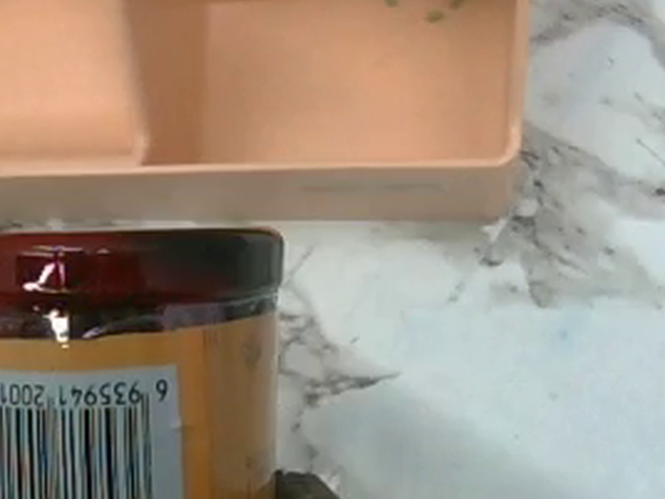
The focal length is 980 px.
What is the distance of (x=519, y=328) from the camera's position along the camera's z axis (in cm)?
24.7

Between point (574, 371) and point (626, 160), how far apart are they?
0.173 feet

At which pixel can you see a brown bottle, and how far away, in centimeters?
(115,490), 10.7 centimeters

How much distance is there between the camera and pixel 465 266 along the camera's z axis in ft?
0.827

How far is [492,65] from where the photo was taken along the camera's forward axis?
0.851ft

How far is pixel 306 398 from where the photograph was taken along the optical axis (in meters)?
0.249

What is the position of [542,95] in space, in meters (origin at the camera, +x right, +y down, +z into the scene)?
(0.051, -0.037, 0.260)

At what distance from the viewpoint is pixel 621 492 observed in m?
0.235

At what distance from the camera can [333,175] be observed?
0.732 feet

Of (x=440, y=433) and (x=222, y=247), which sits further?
(x=440, y=433)

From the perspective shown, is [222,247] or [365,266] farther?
[365,266]

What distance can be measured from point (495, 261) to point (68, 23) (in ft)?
0.407

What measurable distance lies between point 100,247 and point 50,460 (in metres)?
0.025

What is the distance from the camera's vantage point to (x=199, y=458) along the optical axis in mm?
112

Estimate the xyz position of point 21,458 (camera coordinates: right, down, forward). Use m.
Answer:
(-0.036, 0.024, 0.107)

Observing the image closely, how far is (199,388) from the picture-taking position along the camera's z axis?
0.112m

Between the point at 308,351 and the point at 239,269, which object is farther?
the point at 308,351

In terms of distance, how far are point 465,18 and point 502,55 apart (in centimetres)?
1.4
